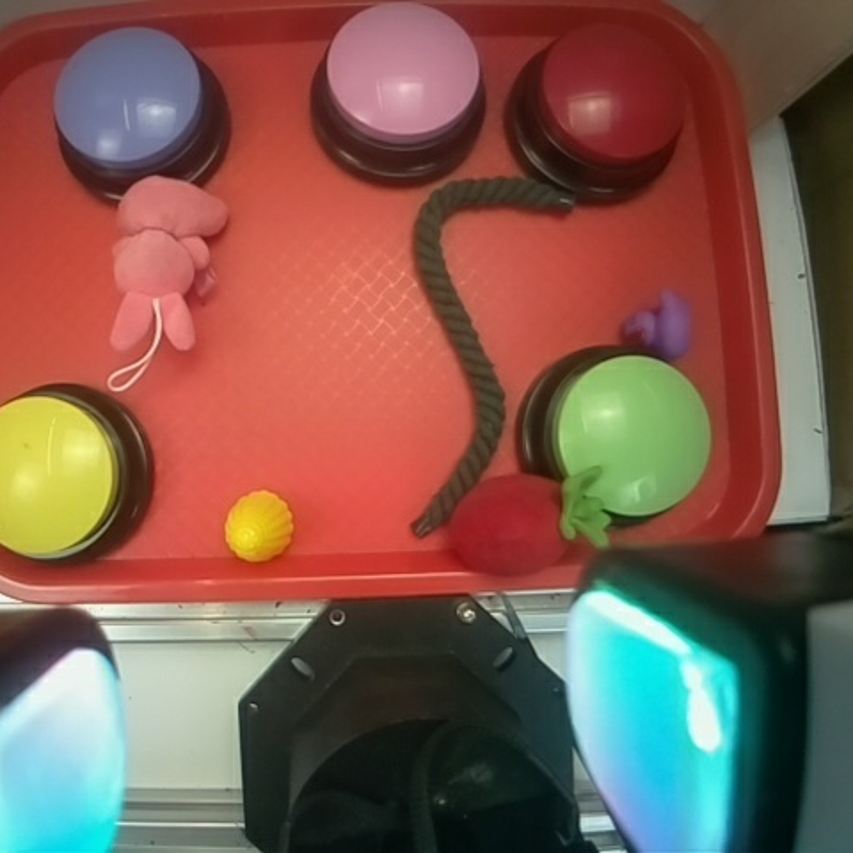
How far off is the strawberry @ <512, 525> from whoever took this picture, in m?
0.245 metres.
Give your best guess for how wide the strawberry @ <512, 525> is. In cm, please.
5.1 centimetres.
